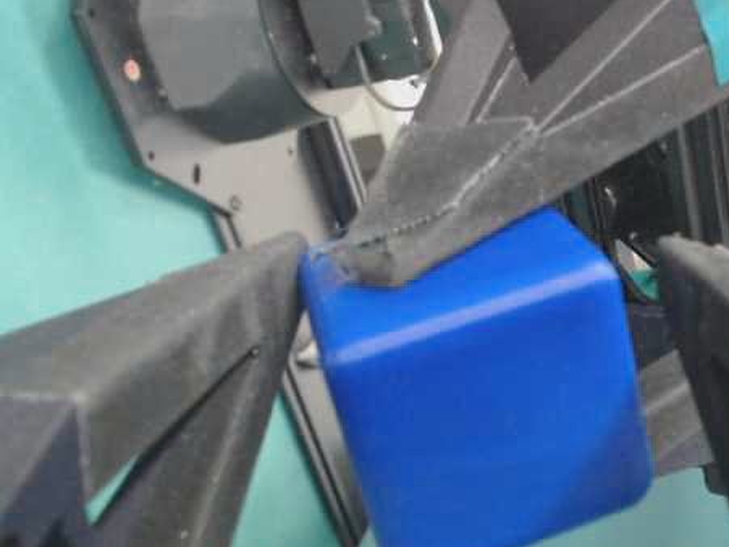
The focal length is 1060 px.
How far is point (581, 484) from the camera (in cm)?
14.3
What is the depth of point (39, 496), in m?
0.086
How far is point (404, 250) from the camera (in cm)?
14.2
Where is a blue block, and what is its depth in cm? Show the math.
Location: (482, 379)
Opposite edges: (339, 416), (632, 364)
Size in the image = √((632 - 339)² + (416 - 364)²) = 298 px
Actual size ≈ 3.9 cm
Depth = focal length · actual size / size in the image = 1060 · 3.9 / 298 = 13.9 cm
